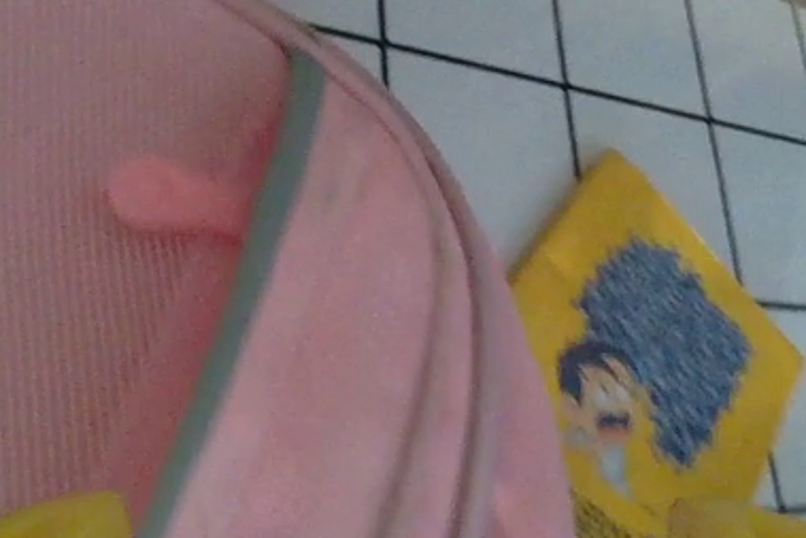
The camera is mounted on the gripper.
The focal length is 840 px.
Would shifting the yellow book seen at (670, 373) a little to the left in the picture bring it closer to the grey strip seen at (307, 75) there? Yes.
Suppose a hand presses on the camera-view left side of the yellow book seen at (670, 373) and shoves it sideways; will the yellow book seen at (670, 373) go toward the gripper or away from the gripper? Away from the gripper.
